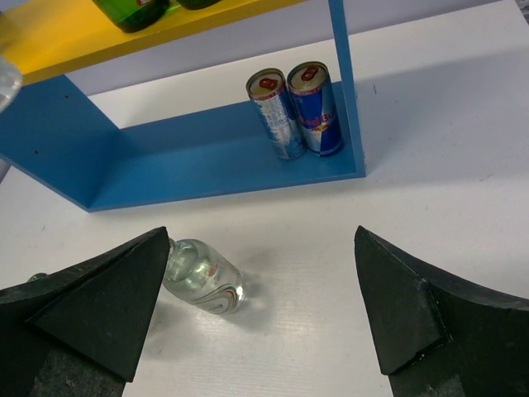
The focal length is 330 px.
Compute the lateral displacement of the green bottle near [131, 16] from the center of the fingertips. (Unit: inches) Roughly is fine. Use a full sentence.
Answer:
I need to move sideways to line up with the green bottle near [131, 16], and the move is 5 in left.
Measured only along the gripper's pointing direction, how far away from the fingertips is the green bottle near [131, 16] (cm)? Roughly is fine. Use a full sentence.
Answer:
Along where the gripper points, the separation between its tips and the green bottle near [131, 16] is 23 cm.
